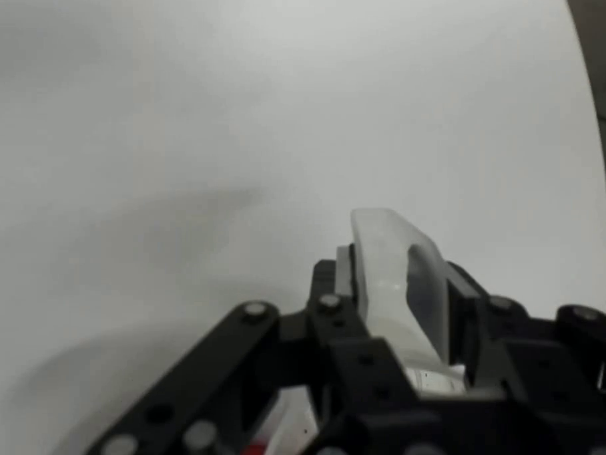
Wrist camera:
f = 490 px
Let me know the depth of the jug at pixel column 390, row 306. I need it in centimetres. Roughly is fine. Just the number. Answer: 15
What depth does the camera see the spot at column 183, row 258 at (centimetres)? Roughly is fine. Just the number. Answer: 24
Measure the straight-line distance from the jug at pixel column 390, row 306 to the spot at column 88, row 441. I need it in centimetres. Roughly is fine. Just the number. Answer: 18
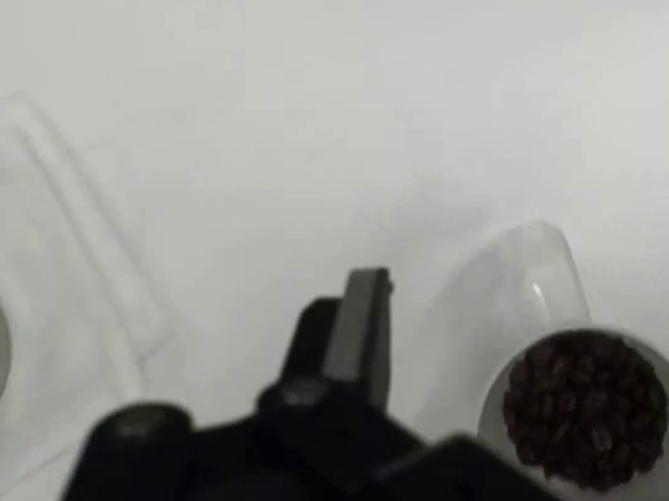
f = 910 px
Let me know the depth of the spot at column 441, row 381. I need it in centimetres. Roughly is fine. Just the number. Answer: 40
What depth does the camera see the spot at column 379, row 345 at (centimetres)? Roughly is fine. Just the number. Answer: 14
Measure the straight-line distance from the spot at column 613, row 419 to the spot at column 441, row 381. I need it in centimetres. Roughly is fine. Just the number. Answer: 8
